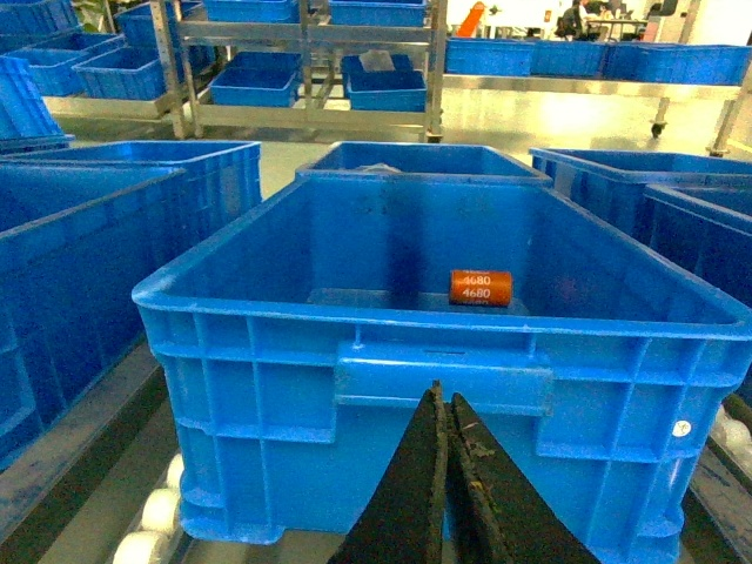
need width of the orange cap near (474,287)
Answer in meters.
0.043 m
Roughly how long would you say the orange cap near (474,287) is? Answer in meters.
0.079 m
